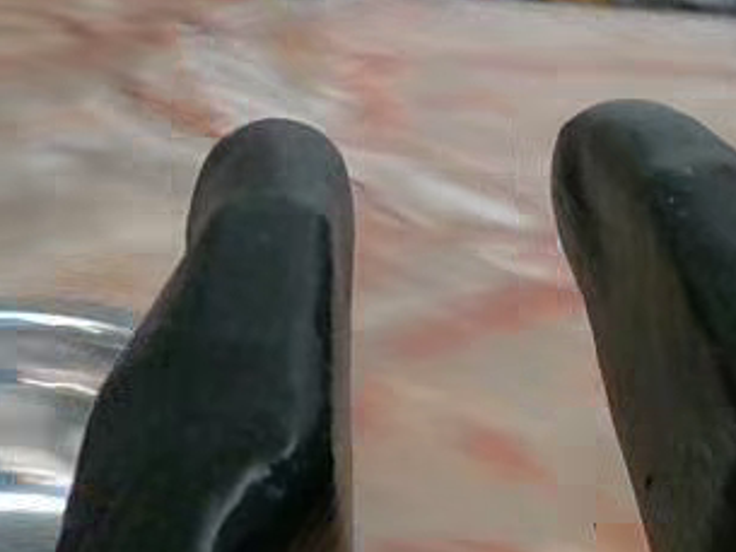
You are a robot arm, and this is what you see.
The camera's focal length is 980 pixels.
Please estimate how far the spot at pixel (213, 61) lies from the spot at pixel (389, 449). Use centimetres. 45.4 cm
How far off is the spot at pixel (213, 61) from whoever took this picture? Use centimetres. 68.4 cm
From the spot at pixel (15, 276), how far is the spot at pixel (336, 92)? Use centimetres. 28.0 cm
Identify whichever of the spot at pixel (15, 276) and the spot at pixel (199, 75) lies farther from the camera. The spot at pixel (199, 75)
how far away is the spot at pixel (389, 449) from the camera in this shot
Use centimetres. 29.6 cm
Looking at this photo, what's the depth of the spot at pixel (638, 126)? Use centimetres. 9.7 cm
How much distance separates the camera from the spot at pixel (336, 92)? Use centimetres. 61.4 cm
